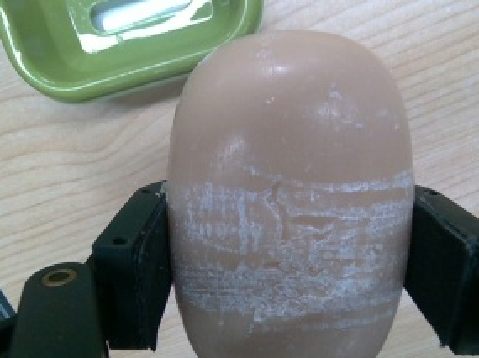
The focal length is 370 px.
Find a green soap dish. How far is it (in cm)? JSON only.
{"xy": [91, 49], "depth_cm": 15.4}
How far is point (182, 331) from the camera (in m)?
0.21
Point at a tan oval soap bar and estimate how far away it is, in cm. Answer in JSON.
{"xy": [289, 172], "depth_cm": 6.9}
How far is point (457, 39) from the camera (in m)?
0.16
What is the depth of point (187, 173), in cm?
7.2
